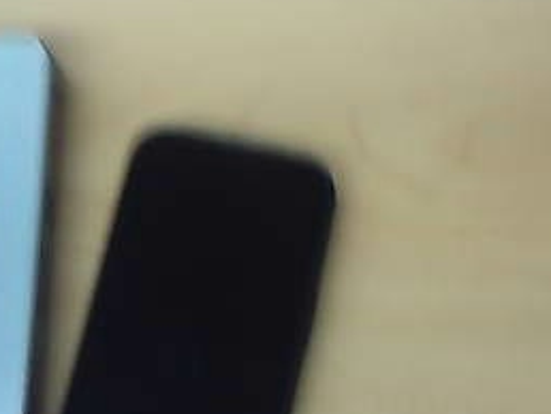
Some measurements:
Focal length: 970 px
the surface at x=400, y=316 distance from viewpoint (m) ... 0.359
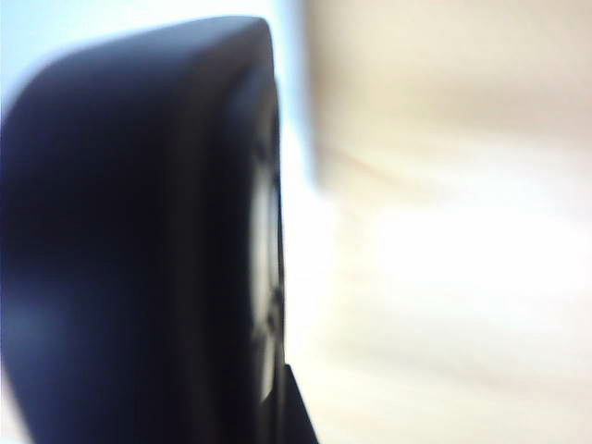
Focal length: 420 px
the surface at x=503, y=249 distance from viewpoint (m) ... 0.155
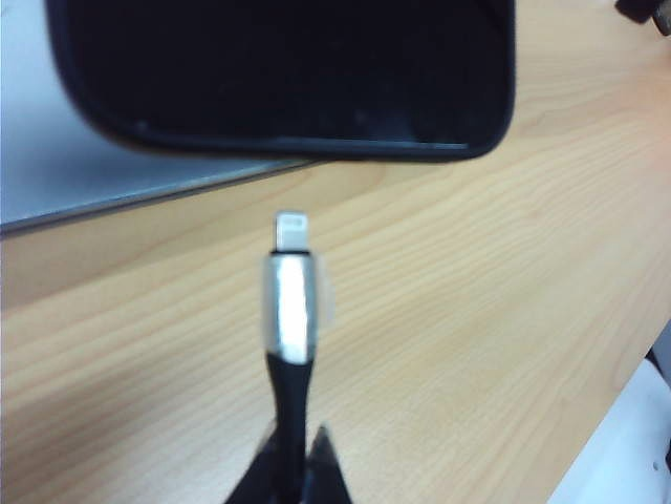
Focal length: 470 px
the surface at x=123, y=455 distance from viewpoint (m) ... 0.138
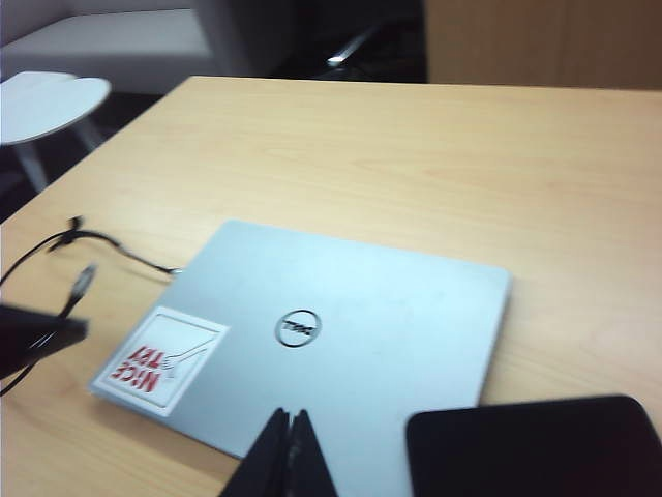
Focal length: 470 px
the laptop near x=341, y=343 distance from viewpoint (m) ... 0.398
